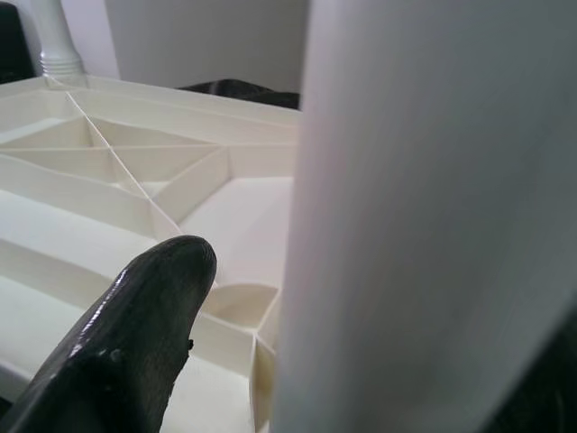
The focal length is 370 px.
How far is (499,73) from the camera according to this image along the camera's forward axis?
59mm

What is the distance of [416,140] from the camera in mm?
68

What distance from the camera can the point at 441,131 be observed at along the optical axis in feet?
0.213

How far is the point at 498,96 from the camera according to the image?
0.059 metres

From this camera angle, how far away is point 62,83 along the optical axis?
0.473m

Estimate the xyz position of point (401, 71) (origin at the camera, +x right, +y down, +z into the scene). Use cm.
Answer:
(2.2, -2.8, 7.2)

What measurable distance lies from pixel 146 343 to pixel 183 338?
0.017 meters

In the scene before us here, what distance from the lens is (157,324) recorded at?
6.8 cm

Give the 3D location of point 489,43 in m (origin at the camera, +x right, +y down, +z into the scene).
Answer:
(0.034, -0.028, 0.061)

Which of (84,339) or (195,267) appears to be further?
(195,267)

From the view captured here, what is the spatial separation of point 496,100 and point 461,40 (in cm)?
1.3

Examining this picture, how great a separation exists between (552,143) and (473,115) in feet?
0.041

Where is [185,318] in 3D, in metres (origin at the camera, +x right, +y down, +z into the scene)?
(-0.023, 0.023, 0.080)

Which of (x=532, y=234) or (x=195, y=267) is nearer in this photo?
(x=532, y=234)

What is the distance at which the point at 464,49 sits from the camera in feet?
0.205

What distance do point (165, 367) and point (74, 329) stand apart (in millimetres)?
18

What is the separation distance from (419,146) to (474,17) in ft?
0.076

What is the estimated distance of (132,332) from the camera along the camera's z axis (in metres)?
0.061

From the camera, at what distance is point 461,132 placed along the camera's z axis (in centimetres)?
6.2

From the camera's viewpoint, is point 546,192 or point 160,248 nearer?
point 546,192
